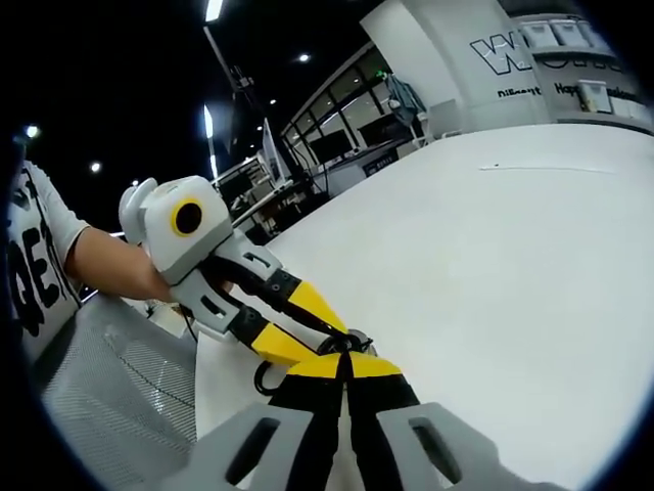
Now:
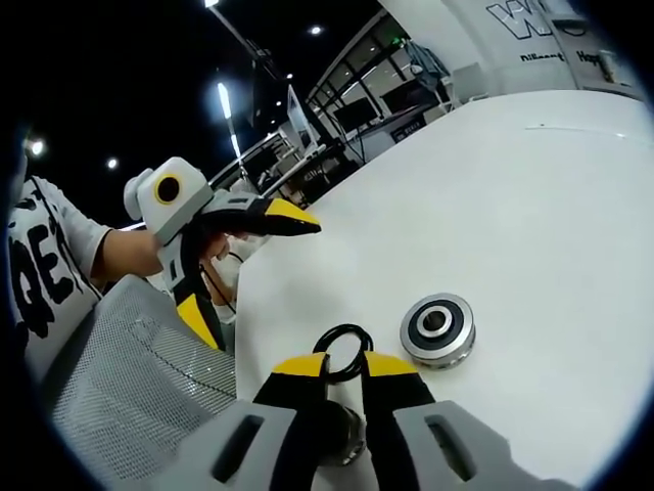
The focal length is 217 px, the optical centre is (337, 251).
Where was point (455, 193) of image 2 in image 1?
[394, 237]
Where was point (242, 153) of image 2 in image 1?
[219, 175]
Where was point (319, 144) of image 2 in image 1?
[287, 179]
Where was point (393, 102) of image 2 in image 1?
[369, 136]
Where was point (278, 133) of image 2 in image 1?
[256, 158]
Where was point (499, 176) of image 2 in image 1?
[439, 220]
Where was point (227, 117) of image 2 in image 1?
[208, 138]
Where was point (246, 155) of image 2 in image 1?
[223, 178]
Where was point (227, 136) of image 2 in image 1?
[206, 157]
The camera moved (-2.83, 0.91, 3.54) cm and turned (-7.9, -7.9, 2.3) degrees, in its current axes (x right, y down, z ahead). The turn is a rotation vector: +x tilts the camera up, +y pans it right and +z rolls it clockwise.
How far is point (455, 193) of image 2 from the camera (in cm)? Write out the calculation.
In image 1: (394, 237)
Lens distortion: too large to triangulate
Estimated depth ~ 22.1 cm
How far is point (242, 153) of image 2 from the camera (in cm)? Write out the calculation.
In image 1: (219, 175)
Lens distortion: too large to triangulate
Estimated depth ~ 464.2 cm
